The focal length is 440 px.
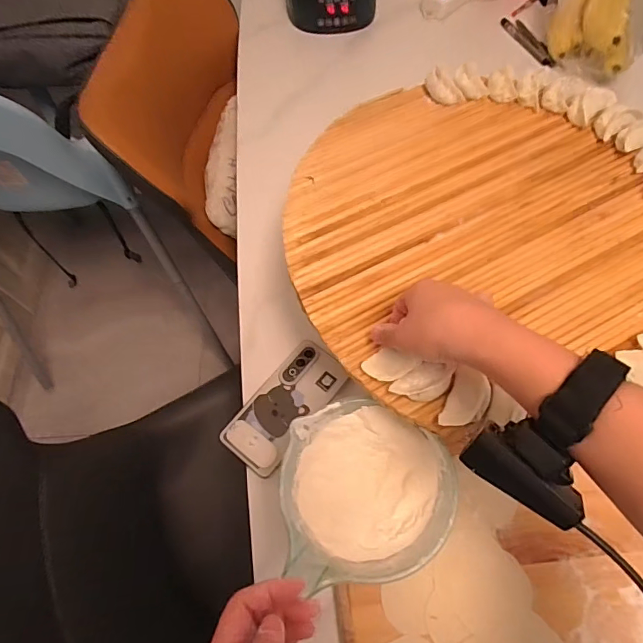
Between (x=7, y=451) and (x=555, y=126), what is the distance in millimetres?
779

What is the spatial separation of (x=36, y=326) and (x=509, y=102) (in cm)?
131.7

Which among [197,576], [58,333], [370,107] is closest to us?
[370,107]

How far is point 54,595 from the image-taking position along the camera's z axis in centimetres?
52.3

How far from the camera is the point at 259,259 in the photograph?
2.089 ft

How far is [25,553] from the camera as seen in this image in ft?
1.711

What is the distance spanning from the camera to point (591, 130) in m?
0.529

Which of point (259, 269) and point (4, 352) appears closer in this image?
point (259, 269)

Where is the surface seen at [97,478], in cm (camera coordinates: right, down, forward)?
(-32.7, 22.8, 64.5)

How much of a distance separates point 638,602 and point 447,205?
43.7 centimetres

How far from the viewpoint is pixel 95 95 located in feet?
1.912

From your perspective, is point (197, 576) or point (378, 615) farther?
point (197, 576)

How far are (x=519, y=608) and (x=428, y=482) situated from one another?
0.149 m

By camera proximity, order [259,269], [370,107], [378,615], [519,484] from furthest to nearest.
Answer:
[259,269], [370,107], [378,615], [519,484]

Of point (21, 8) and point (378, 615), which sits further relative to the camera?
point (21, 8)

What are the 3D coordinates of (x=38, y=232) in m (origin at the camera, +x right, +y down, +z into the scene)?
(-0.786, -0.246, 1.228)

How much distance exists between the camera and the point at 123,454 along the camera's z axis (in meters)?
0.691

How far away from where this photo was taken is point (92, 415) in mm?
1348

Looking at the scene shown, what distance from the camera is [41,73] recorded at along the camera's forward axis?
756 millimetres

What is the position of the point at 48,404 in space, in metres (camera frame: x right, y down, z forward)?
(-0.777, 0.237, 1.259)

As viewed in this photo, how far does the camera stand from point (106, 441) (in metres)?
0.677

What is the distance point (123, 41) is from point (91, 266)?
881 mm

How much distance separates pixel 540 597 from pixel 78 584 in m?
0.534
